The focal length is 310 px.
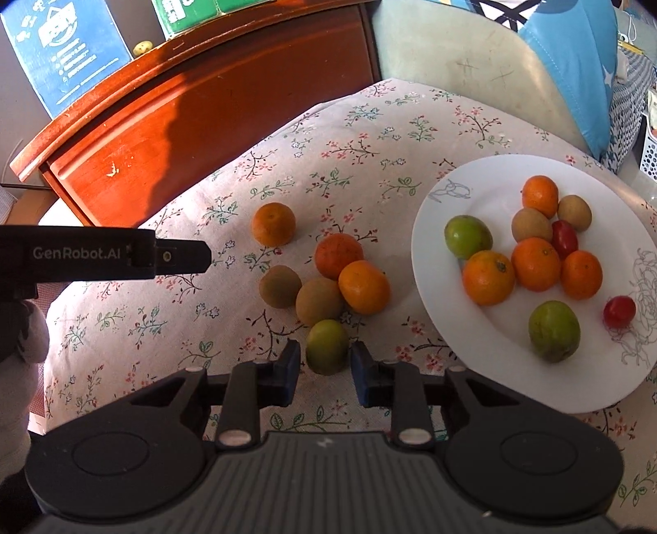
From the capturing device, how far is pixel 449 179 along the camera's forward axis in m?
0.213

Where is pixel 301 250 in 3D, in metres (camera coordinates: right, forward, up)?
(-0.018, 0.233, 0.020)

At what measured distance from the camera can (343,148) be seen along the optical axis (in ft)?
0.977

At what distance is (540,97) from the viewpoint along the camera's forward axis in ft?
0.702

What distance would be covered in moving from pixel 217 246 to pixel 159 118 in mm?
171

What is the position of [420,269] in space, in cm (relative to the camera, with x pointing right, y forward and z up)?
(5.8, 17.8, 0.4)

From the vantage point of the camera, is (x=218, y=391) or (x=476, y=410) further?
(x=218, y=391)

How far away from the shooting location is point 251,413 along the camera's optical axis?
6.6 centimetres

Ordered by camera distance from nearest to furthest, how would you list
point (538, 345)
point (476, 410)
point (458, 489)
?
1. point (458, 489)
2. point (476, 410)
3. point (538, 345)

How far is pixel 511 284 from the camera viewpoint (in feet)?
0.480

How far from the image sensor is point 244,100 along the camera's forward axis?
312 mm

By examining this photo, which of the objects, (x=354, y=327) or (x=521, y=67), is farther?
(x=521, y=67)

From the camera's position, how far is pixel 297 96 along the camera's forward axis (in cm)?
34.6

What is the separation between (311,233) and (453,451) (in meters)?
0.206

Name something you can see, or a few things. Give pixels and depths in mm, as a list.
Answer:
- floral-clothed desk (370,123): 314 mm
- white plate (485,362): 138 mm

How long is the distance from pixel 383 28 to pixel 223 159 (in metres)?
0.293

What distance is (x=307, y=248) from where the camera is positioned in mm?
232

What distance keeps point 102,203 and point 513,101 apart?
19.02 inches
